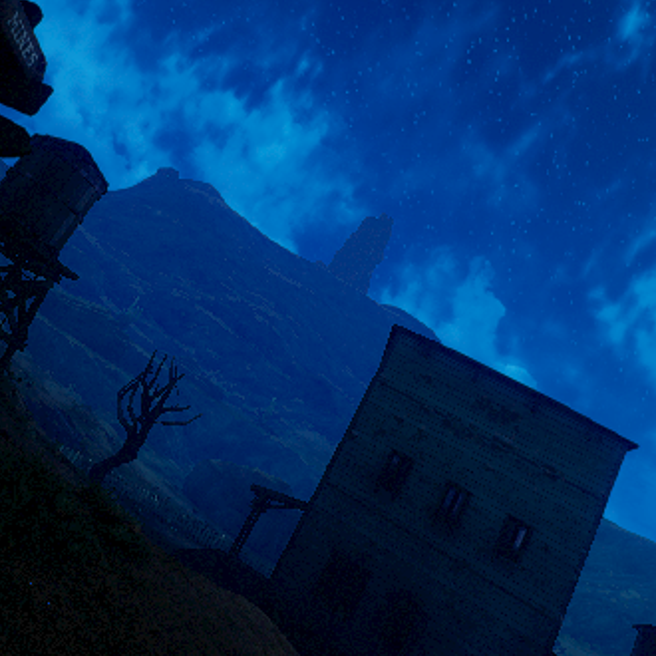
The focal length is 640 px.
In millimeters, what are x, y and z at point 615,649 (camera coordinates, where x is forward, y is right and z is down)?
(59791, 22271, 25362)

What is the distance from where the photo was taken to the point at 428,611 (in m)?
21.9

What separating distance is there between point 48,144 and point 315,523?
49.0 feet

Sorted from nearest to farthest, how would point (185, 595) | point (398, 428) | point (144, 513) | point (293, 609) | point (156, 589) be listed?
point (156, 589) → point (185, 595) → point (293, 609) → point (398, 428) → point (144, 513)

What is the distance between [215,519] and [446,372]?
31015mm

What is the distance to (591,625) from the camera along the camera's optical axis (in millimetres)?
62276

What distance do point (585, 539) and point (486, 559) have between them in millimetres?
3140

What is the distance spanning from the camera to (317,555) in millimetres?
22230

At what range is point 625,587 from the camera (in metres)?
70.7

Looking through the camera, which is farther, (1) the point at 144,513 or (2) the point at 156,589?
(1) the point at 144,513

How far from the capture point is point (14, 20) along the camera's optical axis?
13.7 feet

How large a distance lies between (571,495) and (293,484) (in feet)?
201

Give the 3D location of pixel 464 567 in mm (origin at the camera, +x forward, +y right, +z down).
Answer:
(22268, 4026, 7416)

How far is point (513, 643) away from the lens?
2174 cm

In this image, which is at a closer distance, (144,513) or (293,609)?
(293,609)

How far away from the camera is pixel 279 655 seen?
7074mm

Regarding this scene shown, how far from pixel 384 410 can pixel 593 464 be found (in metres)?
6.75

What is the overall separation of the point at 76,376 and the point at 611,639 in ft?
168

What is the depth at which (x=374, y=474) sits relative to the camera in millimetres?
22994

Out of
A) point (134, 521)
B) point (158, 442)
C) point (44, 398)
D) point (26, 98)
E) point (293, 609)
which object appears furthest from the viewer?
point (158, 442)

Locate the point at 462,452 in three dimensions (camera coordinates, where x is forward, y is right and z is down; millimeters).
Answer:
(23285, 4277, 4051)

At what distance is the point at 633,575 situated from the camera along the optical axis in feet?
244
